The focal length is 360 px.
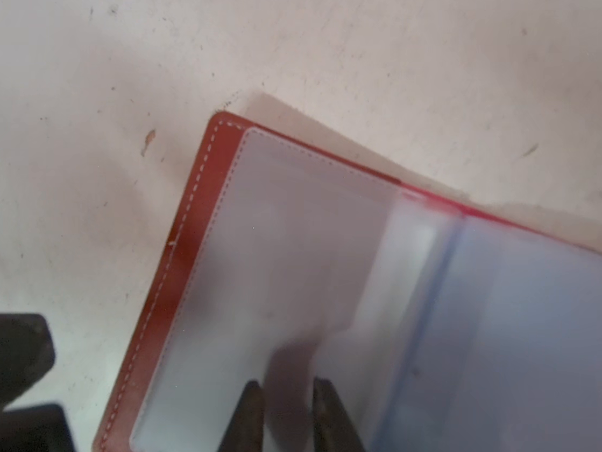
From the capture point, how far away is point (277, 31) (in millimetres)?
123

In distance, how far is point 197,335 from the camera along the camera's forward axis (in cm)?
10.5

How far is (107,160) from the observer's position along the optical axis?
5.65 inches

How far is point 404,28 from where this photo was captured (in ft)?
0.36

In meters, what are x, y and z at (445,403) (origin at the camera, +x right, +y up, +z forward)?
(0.034, -0.039, 0.092)

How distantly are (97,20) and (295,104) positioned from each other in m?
0.11

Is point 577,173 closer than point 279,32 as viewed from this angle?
Yes

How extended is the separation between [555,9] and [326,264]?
0.09 meters

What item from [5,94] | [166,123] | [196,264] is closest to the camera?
[196,264]

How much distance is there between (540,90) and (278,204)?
7.6 cm

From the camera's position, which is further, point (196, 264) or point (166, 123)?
point (166, 123)

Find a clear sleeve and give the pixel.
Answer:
(280, 253)

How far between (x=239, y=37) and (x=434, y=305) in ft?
0.35

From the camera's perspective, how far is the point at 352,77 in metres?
0.11

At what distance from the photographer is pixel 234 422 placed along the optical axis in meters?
0.08

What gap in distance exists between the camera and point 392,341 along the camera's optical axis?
9.8cm

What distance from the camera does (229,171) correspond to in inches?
4.01

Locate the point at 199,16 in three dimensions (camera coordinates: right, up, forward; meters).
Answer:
(-0.040, 0.077, 0.134)
